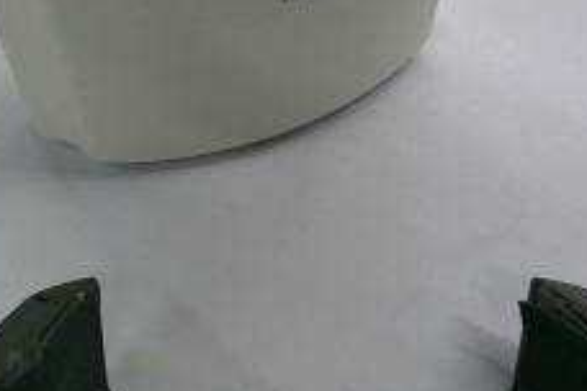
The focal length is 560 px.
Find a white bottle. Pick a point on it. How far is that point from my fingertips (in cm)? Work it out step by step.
Where the fingertips would meet: pixel (305, 312), depth ≈ 11.2 cm
White bottle: pixel (173, 65), depth ≈ 10.4 cm
Forward = object depth − fingertip depth = 10.4 − 11.2 = -0.8 cm
Right of the fingertips ≈ -2.5 cm
Down from the fingertips ≈ -4.6 cm
Distance = √(forward² + right² + down²) = √((-0.8)² + (-2.5)² + (-4.6)²) = 5.3 cm
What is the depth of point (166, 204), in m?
0.123
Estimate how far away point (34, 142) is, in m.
0.132
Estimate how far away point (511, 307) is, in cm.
11.1
